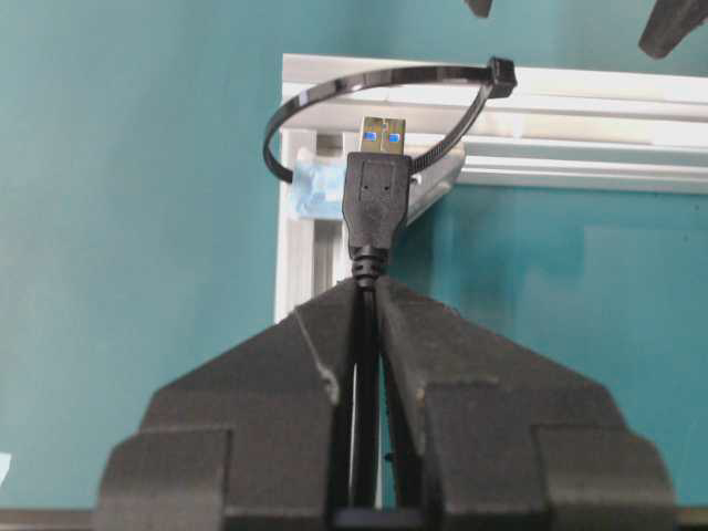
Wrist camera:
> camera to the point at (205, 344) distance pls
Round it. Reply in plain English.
22 cm or so.
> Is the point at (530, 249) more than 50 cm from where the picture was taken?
no
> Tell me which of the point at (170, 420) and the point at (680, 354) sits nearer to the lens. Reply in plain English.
The point at (170, 420) is in front.
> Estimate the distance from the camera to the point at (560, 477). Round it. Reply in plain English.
7 cm, roughly.
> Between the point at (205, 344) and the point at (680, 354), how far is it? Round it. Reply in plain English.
It's about 15 cm.
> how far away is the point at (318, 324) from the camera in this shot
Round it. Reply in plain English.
Approximately 11 cm.
